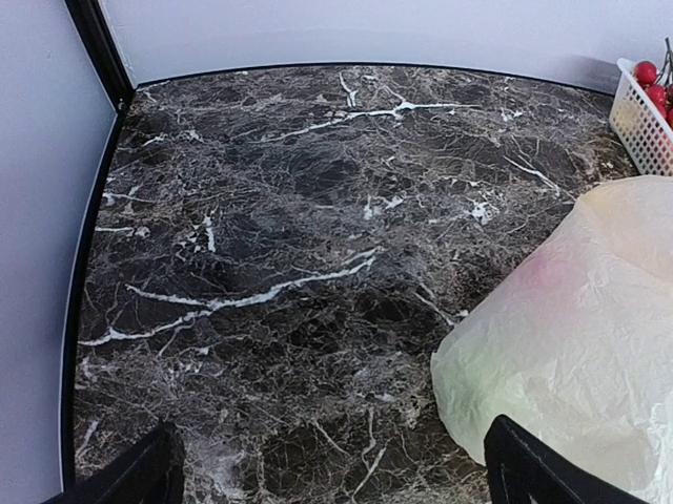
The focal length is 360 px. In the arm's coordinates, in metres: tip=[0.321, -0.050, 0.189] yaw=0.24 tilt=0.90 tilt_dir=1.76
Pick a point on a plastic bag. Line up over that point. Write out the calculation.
Plastic bag: pixel (564, 352)
Going straight down, the gripper lands at: (321, 433)
Gap right in the picture ≈ 0.138 m
Gap up in the picture ≈ 0.032 m
Picture right, in the arm's axes = (cos(yaw), sin(yaw)) = (cos(0.24), sin(0.24)) = (0.971, 0.238)
Picture up, in the arm's axes = (-sin(yaw), cos(yaw)) = (-0.238, 0.971)
Move = gap right · picture right + gap up · picture up = 0.138 · (0.971, 0.238) + 0.032 · (-0.238, 0.971) = (0.126, 0.064) m
New position = tip + move = (0.321, -0.050) + (0.126, 0.064) = (0.447, 0.014) m
Distance to move = √(0.126² + 0.064²) = 0.141 m
Already lined up (within 0.02 m)? 0.141 ≥ 0.02, so no
